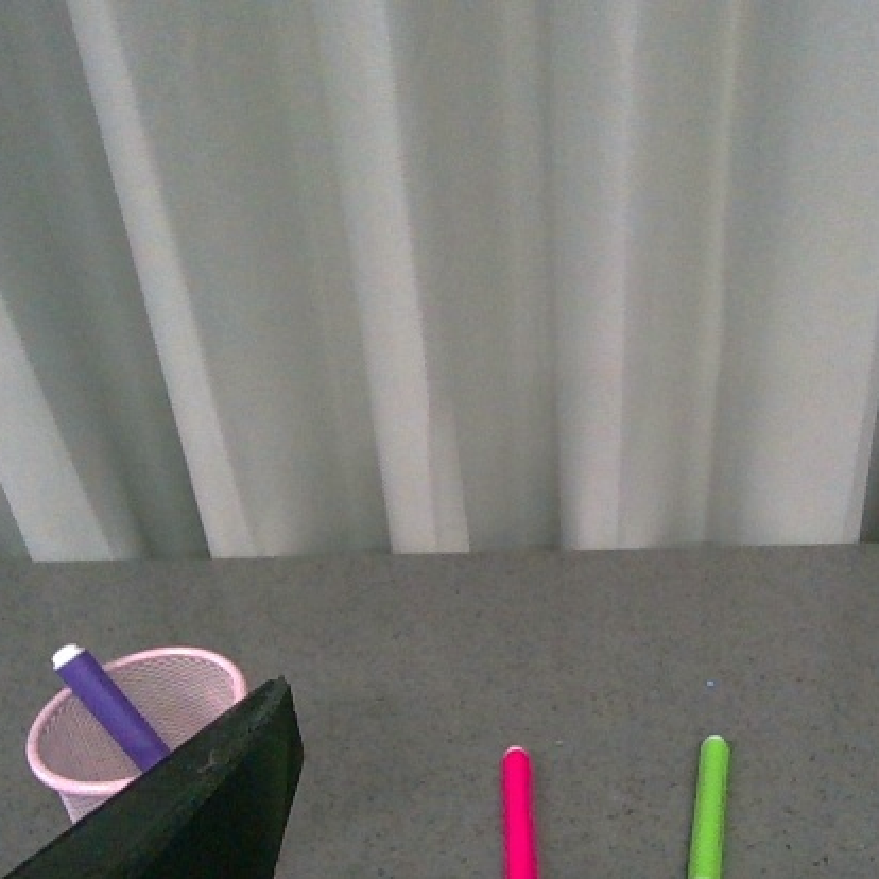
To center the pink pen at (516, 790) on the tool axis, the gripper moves 0.03 meters left and 0.28 meters down.
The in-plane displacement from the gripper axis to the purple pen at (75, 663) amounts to 0.19 meters left and 0.13 meters down.
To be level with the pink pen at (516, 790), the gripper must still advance 0.24 meters.
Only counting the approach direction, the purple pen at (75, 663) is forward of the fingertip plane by 0.17 meters.
